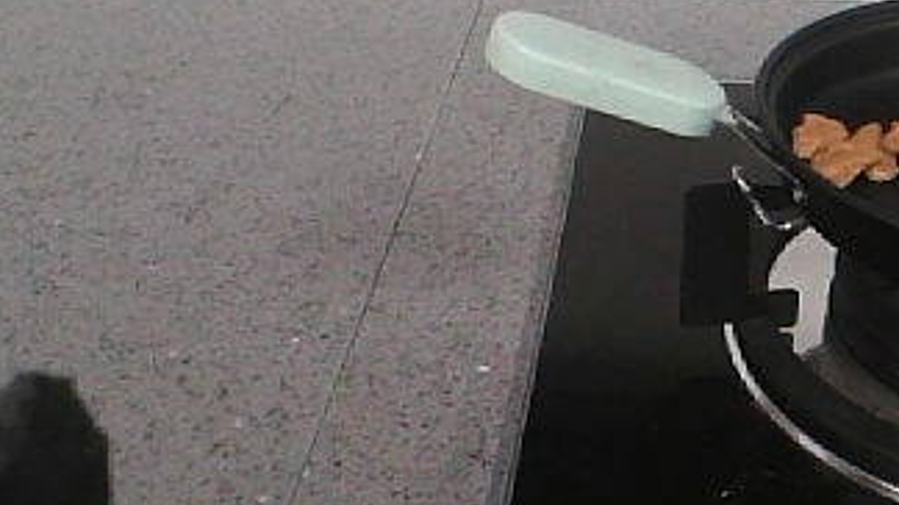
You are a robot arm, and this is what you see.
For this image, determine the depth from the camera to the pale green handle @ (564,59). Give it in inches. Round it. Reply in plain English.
The depth of the pale green handle @ (564,59) is 14 inches.
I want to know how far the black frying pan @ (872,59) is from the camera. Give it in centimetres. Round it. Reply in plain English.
The camera sees the black frying pan @ (872,59) at a depth of 45 centimetres.
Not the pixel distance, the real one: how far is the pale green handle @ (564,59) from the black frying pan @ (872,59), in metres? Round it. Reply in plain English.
The actual distance between the pale green handle @ (564,59) and the black frying pan @ (872,59) is close to 0.14 metres.
